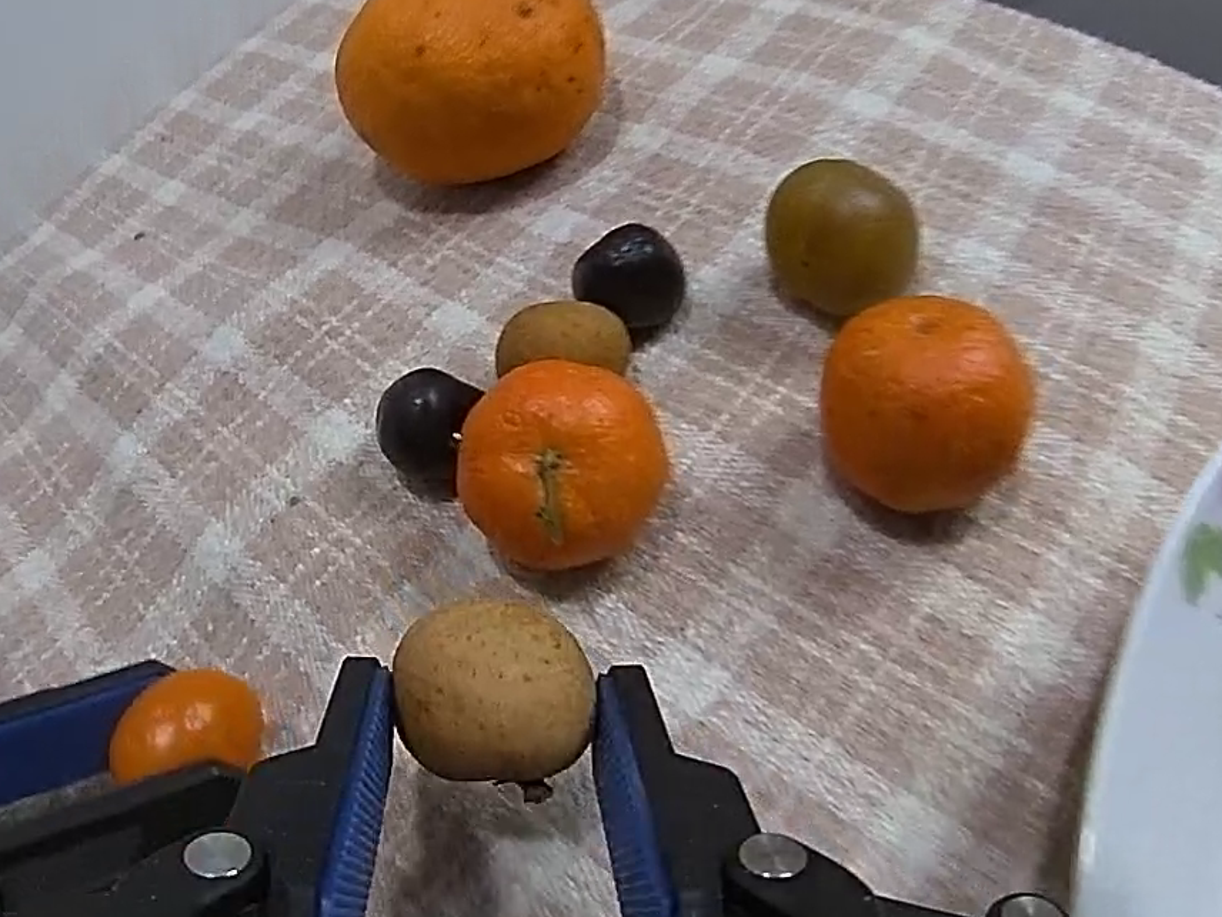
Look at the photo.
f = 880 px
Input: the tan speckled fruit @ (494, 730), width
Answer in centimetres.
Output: I'd estimate 3 cm.
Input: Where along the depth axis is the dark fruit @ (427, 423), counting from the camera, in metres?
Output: Roughly 0.17 m.
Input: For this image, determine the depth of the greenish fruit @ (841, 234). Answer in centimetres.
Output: Maybe 16 cm.
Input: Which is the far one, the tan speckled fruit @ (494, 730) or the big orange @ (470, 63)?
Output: Farther: the big orange
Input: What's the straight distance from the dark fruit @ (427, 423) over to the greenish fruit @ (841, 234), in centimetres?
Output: That's roughly 9 cm.
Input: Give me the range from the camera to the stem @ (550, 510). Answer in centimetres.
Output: It's about 14 cm away.
